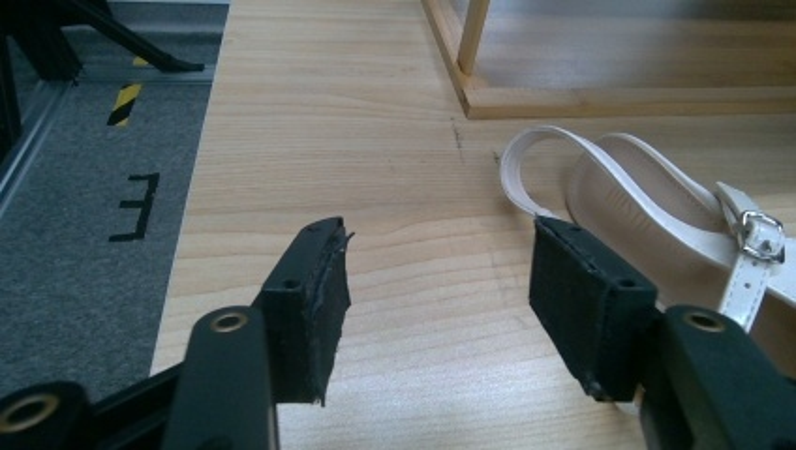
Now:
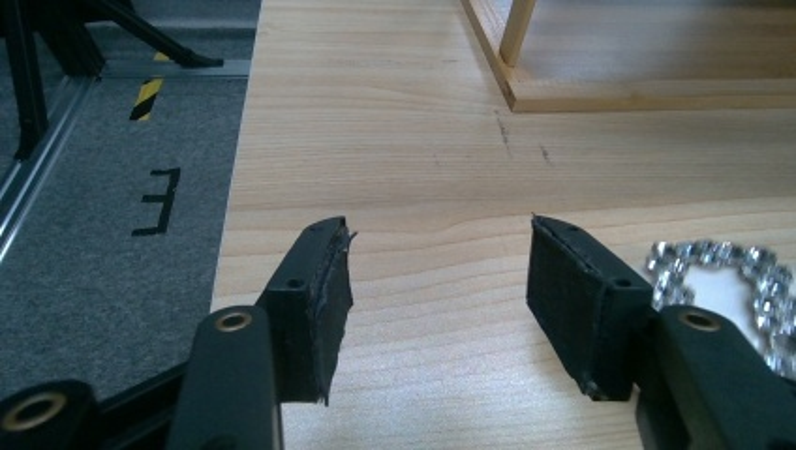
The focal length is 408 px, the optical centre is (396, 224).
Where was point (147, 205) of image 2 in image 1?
[124, 210]
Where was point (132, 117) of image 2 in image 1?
[109, 122]
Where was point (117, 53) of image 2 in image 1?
[94, 57]
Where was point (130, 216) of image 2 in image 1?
[107, 222]
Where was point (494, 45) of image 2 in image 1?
[453, 54]
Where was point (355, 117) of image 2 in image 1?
[315, 123]
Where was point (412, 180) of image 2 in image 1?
[366, 185]
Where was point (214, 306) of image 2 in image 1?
[169, 307]
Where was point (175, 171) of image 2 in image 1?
[153, 176]
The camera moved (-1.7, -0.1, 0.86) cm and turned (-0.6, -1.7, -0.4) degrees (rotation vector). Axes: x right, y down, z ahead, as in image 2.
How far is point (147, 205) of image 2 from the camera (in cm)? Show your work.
Same point in image 1: (124, 210)
Lens distortion: small
With the camera's turn undone = (124, 210) rotated by (0.6, 1.7, 0.4) degrees = (141, 204)
Parallax in x = 141 - 147 = -6 px, too small to triangulate
Depth by eye ≈ 90.3 cm
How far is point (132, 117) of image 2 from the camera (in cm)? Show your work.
Same point in image 1: (109, 122)
Lens distortion: small
With the camera's turn undone = (109, 122) rotated by (0.6, 1.7, 0.4) degrees = (127, 118)
Parallax in x = 127 - 132 = -5 px, too small to triangulate
Depth by eye ≈ 106.3 cm
